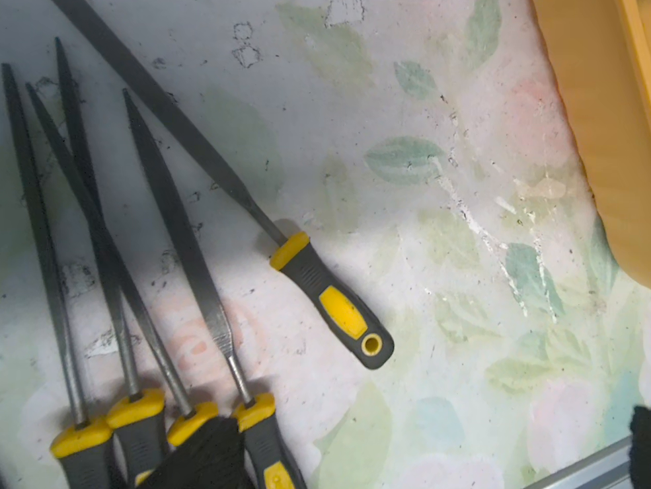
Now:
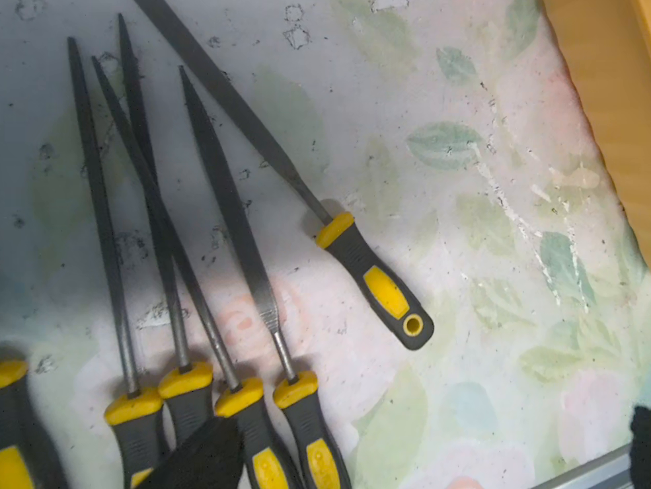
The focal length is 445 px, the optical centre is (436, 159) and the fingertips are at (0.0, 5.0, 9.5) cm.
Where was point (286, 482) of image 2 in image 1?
out of view
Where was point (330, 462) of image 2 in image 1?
[288, 485]
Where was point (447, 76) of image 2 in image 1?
[406, 90]
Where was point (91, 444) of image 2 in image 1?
[40, 476]
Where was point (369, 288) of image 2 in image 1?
[325, 309]
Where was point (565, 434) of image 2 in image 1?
[534, 444]
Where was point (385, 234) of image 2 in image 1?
[344, 252]
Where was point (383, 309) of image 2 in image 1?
[341, 329]
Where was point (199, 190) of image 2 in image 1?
[147, 215]
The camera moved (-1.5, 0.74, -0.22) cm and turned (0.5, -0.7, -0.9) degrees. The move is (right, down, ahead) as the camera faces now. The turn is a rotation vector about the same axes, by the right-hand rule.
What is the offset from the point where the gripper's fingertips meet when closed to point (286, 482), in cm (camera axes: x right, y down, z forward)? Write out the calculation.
Same point in image 1: out of view, so can't triangulate
Estimated depth ≈ 16.5 cm
Right of the camera ≈ -5.6 cm
Down from the camera ≈ 11.2 cm
Offset = (right, down, depth) - fingertips = (-5.6, 11.2, 16.5) - (0.0, 5.0, 9.5) = (-5.6, 6.2, 7.0) cm
Between the fingers? no
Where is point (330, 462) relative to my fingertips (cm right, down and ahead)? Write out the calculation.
Same point in image 1: (288, 485)
Lens distortion: small
Corrected for the turn = (288, 485) rotated by (-0.5, 0.7, 0.9) degrees = (288, 487)
Parallax in x = 288 - 330 = -42 px
Pixels from centre = 288 - 436 = -148 px
Depth = (focal length × move right - pixels from centre × move ahead) / parallax = (445 × (-1.5) - (-148) × (-0.22)) / (-42) = (-667.5 - 32.56) / (-42) = -700.06 / (-42) = 16.7 cm
Right of the camera ≈ -4.0 cm
Down from the camera ≈ 10.6 cm
Offset = (right, down, depth) - fingertips = (-4.0, 10.6, 16.7) - (0.0, 5.0, 9.5) = (-4.0, 5.6, 7.2) cm
Between the fingers? no
